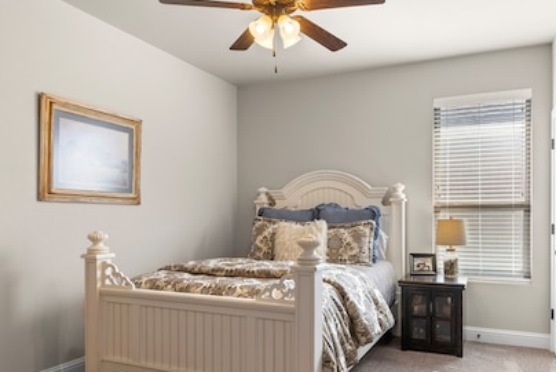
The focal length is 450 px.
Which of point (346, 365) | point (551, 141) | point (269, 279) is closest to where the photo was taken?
point (346, 365)

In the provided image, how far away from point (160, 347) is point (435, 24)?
295 cm

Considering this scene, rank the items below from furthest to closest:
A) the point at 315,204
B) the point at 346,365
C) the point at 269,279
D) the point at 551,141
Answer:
1. the point at 315,204
2. the point at 551,141
3. the point at 269,279
4. the point at 346,365

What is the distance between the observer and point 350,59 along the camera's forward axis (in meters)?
4.13

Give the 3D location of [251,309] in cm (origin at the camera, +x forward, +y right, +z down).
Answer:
(238, -14, 66)

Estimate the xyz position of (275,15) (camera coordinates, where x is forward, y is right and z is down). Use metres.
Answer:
(2.56, 0.00, -0.94)

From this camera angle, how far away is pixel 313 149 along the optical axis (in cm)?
464

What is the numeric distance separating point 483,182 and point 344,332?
7.17 ft

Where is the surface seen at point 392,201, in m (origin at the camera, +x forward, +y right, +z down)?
(4.06, 1.07, 0.15)

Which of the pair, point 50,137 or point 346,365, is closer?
point 346,365

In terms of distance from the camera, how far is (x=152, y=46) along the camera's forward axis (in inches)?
157

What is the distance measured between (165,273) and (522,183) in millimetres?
3022

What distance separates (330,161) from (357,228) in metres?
0.93

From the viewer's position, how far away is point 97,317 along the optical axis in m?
2.92

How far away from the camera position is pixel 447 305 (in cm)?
346

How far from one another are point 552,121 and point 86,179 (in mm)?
3644

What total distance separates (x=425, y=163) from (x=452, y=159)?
0.24m

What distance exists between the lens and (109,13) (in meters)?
3.39

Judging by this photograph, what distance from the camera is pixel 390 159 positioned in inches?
167

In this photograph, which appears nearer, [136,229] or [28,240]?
[28,240]

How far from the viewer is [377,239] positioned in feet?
13.0

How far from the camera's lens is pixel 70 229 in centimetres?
324

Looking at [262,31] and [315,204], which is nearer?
[262,31]
